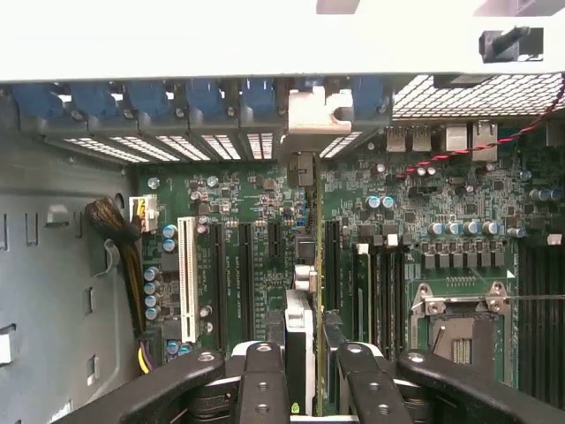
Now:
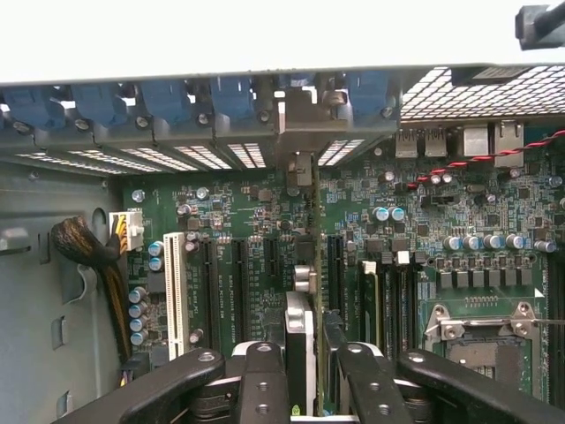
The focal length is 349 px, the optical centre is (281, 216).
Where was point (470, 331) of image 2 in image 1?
[451, 307]
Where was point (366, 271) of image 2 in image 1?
[360, 252]
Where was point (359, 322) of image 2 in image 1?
[353, 300]
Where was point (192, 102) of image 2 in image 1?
[223, 97]
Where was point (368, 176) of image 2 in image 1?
[362, 168]
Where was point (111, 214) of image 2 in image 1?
[131, 198]
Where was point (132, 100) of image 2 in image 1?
[171, 94]
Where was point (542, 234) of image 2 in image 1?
[514, 222]
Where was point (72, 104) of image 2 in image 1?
[120, 97]
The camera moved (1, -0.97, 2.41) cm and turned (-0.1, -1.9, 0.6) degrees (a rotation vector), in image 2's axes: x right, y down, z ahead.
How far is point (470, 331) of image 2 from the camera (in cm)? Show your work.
Match in image 1: (451, 307)
Lens distortion: small
Corrected for the turn = (451, 307) rotated by (0.1, 1.9, -0.6) degrees = (466, 306)
Disparity in y = 306 - 331 = -25 px
Pixels from centre = 306 - 216 = 90 px
Depth = (focal length · move down - pixels from centre · move ahead) / disparity = (349 · (-0.97) - 90 · 2.41) / (-25) = (-338.53 - 216.9) / (-25) = -555.43 / (-25) = 22.2 cm
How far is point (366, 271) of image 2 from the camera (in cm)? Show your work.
Match in image 1: (360, 252)
Lens distortion: small
Corrected for the turn = (360, 252) rotated by (0.1, 1.9, -0.6) degrees = (373, 251)
Disparity in y = 251 - 271 = -20 px
Pixels from centre = 251 - 216 = 35 px
Depth = (focal length · move down - pixels from centre · move ahead) / disparity = (349 · (-0.97) - 35 · 2.41) / (-20) = (-338.53 - 84.35) / (-20) = -422.88 / (-20) = 21.1 cm
